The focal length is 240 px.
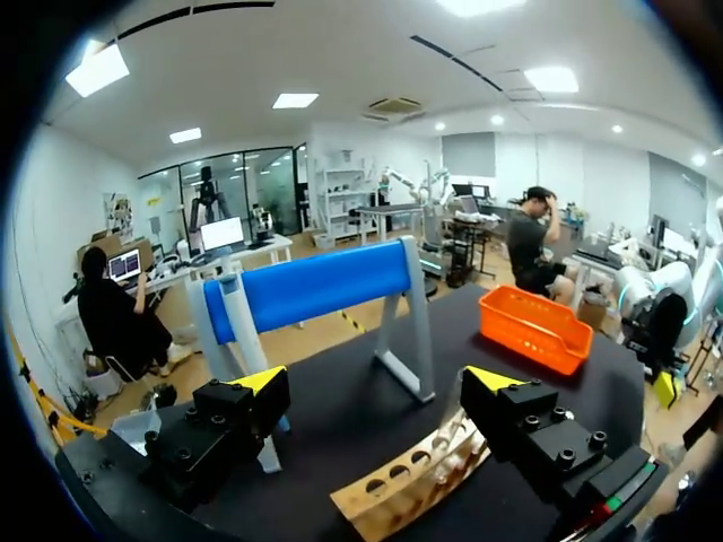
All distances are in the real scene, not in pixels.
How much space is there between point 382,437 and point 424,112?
4.91m

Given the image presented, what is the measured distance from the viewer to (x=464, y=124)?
4056mm

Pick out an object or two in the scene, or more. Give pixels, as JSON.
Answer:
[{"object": "rack", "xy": [424, 480]}]

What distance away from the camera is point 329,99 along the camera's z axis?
9.609 ft

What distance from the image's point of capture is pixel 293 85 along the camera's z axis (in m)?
2.21

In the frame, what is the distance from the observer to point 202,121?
2492mm

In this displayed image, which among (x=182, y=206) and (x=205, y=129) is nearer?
(x=205, y=129)

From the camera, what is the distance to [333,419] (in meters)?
0.35

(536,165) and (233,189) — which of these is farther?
(233,189)

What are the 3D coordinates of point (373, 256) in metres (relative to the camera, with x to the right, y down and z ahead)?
(0.000, -0.033, 0.307)

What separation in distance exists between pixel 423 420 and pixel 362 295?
235 mm

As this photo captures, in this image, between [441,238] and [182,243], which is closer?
[182,243]

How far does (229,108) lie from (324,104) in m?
1.56

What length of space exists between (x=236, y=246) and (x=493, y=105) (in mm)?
4028

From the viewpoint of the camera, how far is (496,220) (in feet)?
7.14

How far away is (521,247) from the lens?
1528 mm

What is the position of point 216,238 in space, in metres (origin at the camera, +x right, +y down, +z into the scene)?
(-1.254, -0.352, 1.601)

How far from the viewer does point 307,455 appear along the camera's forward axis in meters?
0.28
